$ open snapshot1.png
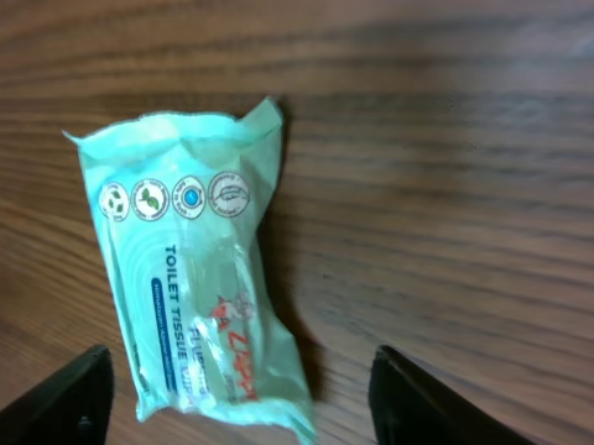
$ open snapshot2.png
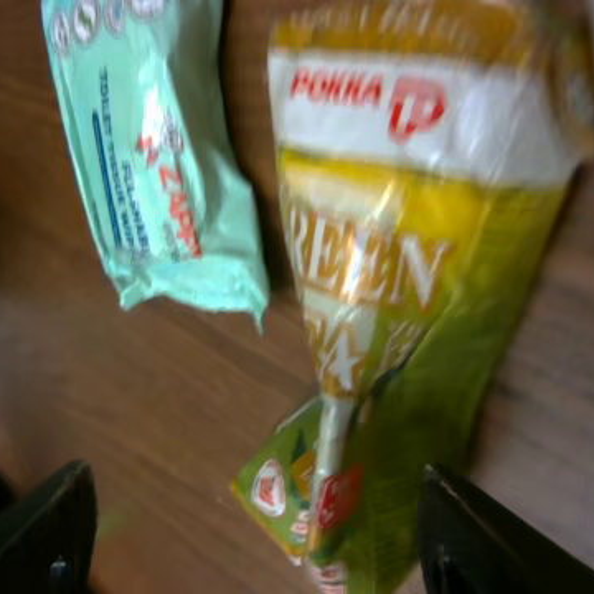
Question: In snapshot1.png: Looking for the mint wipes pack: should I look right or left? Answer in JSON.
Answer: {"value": "left"}

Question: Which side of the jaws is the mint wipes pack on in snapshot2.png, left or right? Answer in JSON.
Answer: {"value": "left"}

